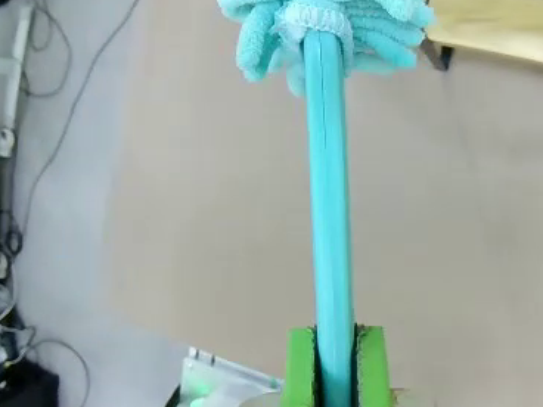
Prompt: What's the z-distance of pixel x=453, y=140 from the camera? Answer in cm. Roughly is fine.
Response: Depth: 53 cm.

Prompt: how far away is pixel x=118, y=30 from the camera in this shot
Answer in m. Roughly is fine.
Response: Depth: 1.76 m.

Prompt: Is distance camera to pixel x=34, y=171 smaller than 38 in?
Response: Nope

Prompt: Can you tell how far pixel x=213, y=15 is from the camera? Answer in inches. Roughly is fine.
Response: Somewhere near 25 in.

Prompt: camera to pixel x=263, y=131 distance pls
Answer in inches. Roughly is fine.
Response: Around 24 in.

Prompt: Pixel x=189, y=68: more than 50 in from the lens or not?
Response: Nope

